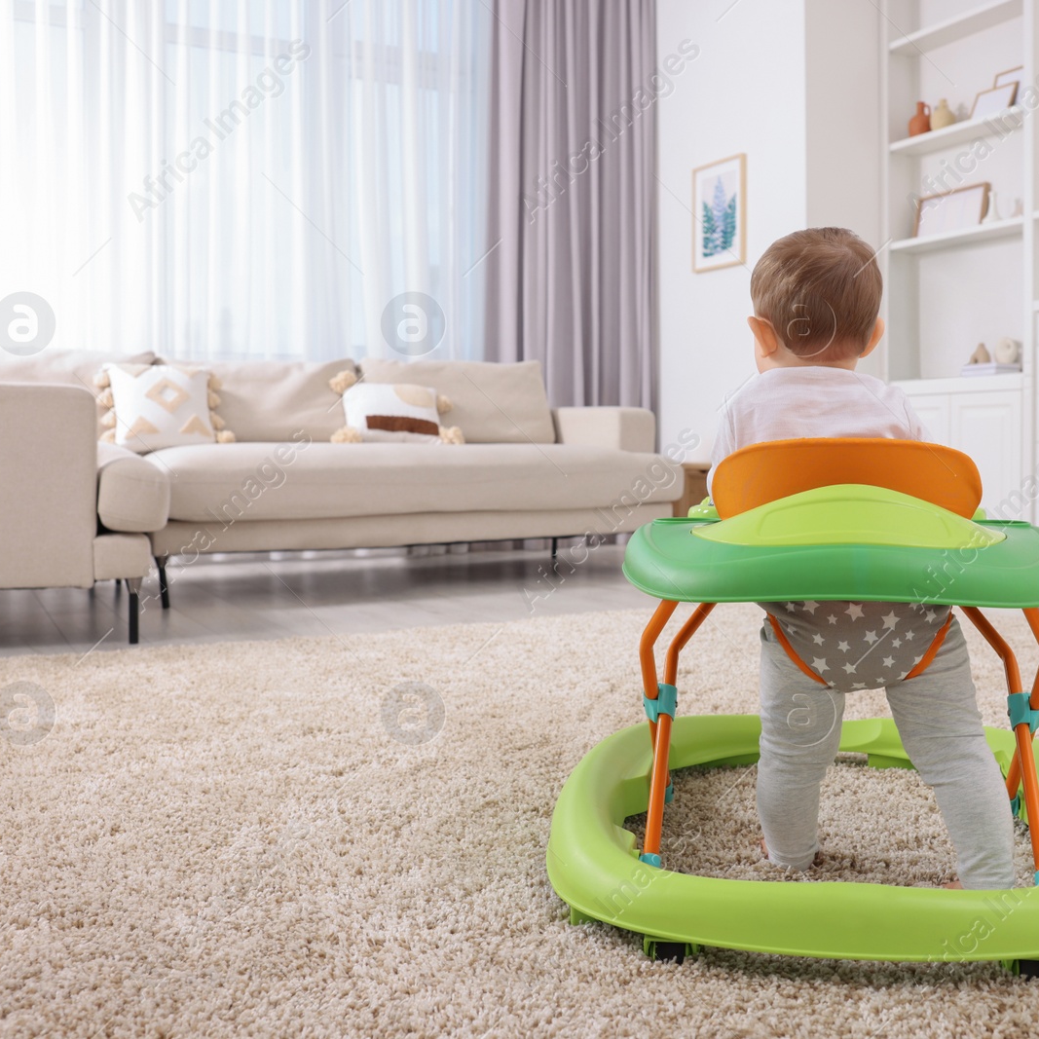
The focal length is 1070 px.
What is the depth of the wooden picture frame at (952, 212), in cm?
419.5
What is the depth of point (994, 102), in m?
3.988
